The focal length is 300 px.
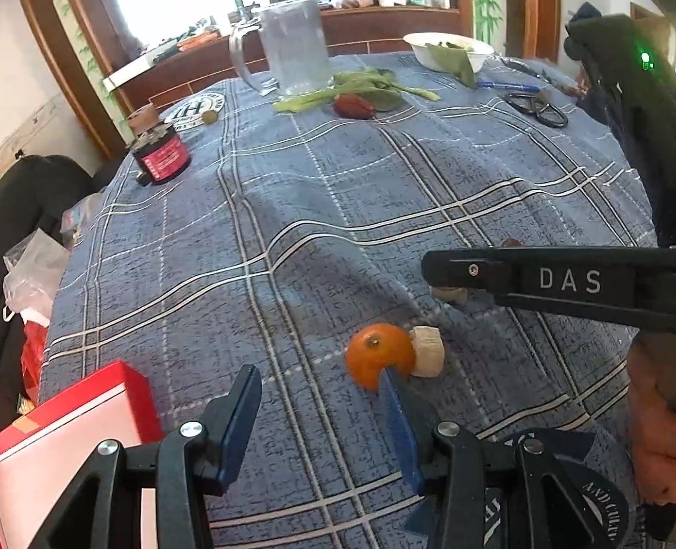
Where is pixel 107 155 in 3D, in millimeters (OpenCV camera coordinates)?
(-1044, -580, 996)

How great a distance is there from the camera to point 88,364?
0.16m

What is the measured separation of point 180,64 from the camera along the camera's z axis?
69.6 cm

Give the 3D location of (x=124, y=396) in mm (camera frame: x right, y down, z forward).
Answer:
(-136, 76, 144)

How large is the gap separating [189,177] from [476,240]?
0.28 metres

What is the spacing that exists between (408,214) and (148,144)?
273 mm

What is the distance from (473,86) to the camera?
0.34 meters

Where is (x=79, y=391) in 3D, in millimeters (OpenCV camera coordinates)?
(-164, 72, 125)

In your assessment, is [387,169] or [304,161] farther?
[304,161]

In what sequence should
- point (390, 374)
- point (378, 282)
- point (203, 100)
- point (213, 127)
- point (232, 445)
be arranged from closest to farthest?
point (232, 445) < point (390, 374) < point (378, 282) < point (213, 127) < point (203, 100)

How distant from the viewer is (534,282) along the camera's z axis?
0.236ft

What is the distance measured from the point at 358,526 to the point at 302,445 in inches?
1.99

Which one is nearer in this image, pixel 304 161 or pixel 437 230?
pixel 437 230

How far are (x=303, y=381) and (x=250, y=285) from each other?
2.85 inches

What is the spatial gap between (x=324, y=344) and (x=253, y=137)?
0.26 metres

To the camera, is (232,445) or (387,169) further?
(387,169)

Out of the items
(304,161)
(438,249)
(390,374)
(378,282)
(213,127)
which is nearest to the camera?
(390,374)

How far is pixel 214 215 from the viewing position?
23.3 cm

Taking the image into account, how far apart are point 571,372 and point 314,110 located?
1.180 feet

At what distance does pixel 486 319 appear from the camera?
15.3cm

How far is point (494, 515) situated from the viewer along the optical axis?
92 mm

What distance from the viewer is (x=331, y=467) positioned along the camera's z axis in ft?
0.39

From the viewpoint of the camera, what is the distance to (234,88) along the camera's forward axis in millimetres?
429
